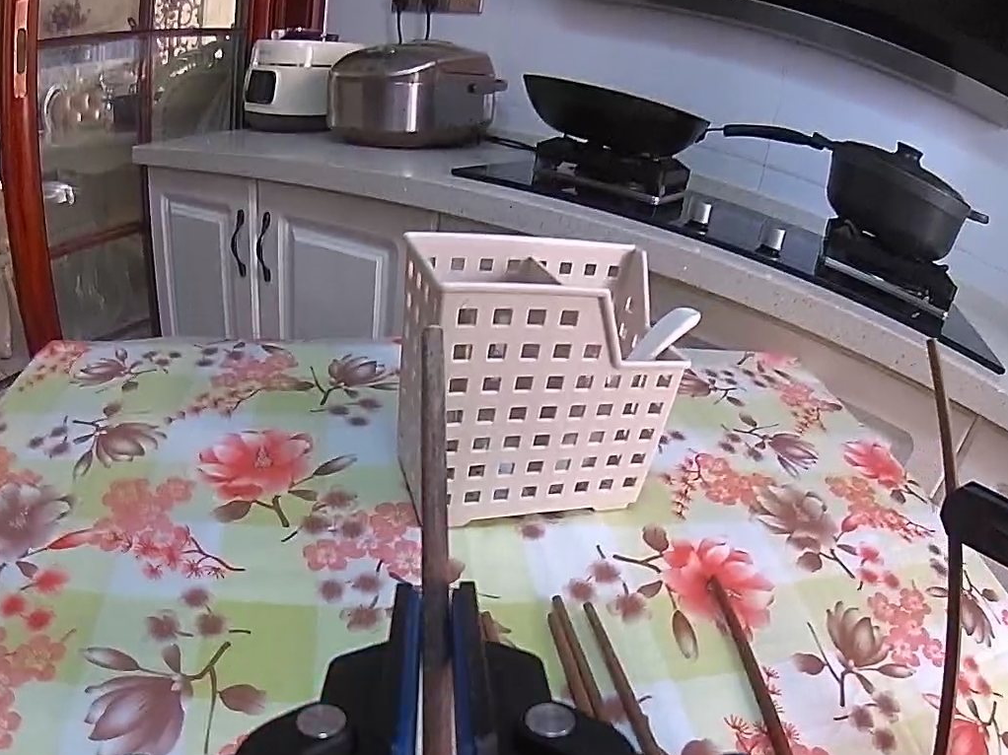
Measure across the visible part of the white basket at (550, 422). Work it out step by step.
True span ≈ 16.3 cm
Opposite edges: (537, 512), (548, 238)
Span in the image = √((548 - 537)² + (512 - 238)²) = 274 px
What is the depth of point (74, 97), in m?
1.020
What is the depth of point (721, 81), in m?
0.936
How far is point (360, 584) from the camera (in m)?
0.310
